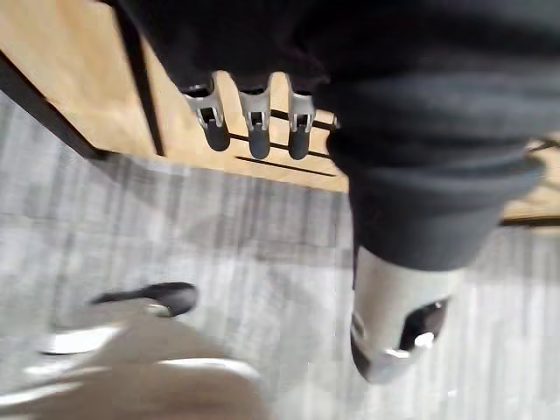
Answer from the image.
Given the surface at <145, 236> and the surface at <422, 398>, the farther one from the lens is the surface at <422, 398>.
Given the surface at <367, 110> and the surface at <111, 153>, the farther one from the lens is the surface at <111, 153>.
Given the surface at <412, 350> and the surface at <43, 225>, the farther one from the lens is the surface at <43, 225>.
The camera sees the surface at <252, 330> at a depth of 61.4cm.
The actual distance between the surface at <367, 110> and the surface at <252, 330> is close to 63.1cm.
